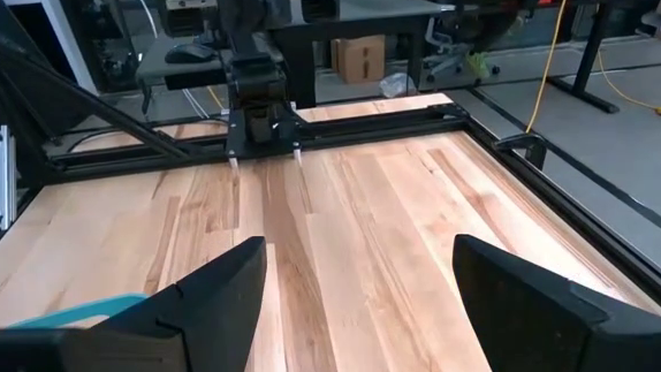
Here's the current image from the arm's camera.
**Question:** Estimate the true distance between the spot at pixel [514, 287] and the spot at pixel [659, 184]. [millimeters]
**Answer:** That's roughly 2463 millimeters.

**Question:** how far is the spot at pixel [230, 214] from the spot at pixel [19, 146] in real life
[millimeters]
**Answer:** About 342 millimeters.

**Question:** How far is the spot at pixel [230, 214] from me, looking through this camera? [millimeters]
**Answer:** The depth is 506 millimeters.

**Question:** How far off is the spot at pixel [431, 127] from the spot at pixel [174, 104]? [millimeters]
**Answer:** Close to 2651 millimeters.

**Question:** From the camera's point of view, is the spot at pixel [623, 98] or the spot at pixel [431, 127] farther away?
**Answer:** Farther: the spot at pixel [623, 98]

